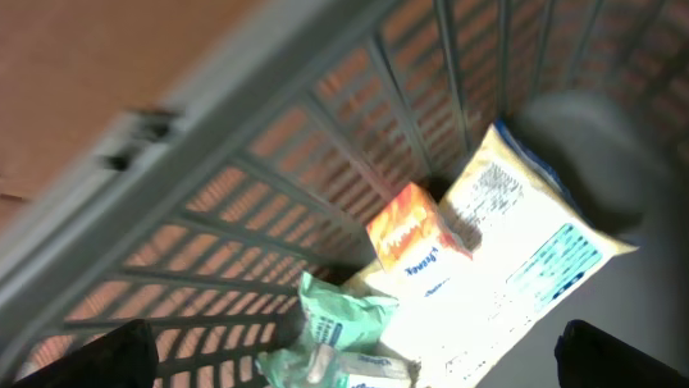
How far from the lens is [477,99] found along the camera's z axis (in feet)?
0.90

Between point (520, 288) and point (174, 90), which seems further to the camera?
point (520, 288)

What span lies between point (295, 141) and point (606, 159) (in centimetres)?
26.6

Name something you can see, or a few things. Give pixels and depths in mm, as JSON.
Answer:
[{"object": "green Kleenex tissue pack", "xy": [343, 370], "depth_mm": 300}, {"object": "small orange box", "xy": [407, 228], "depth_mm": 292}, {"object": "white printed packet", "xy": [502, 274], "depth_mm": 286}]

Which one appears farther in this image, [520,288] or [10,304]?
[520,288]

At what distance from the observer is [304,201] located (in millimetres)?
234

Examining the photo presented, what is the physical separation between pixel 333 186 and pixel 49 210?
0.453ft

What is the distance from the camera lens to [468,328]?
11.63 inches

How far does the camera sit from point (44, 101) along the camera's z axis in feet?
0.98

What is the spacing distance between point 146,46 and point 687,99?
1.244 feet

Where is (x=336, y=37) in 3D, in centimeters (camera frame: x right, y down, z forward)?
(-0.3, -5.8, 15.4)

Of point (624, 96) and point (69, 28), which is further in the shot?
point (624, 96)

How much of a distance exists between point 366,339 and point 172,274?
0.524ft

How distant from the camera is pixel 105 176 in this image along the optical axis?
14.2cm

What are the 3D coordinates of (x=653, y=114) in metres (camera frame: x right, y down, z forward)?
(0.225, -0.058, 0.295)

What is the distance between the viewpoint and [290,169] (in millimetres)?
201

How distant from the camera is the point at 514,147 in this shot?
0.31 m

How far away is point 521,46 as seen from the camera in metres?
0.26
